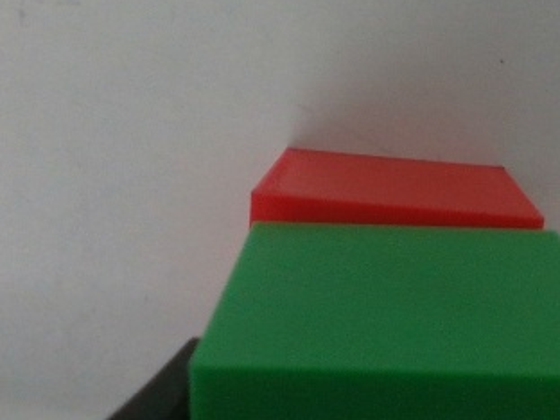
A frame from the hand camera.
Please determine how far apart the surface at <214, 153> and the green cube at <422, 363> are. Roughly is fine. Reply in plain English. A string stretched from the surface at <214, 153> to the green cube at <422, 363> would measure 0.10 m.
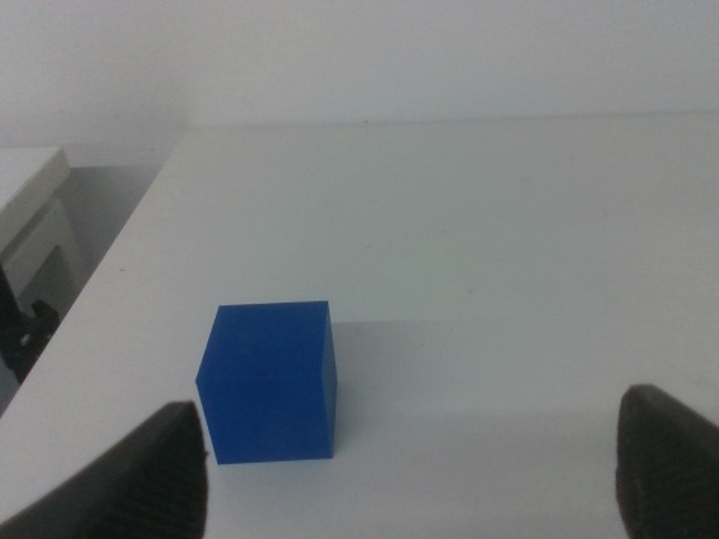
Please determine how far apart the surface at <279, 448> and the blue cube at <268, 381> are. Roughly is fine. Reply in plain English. A string stretched from the surface at <279, 448> to the blue cube at <268, 381> would measure 0.04 m.
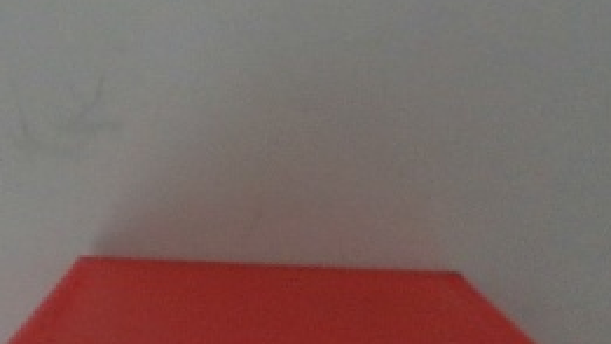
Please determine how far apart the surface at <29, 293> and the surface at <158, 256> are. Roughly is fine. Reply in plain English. A string stretched from the surface at <29, 293> to the surface at <158, 256> would measure 0.02 m.
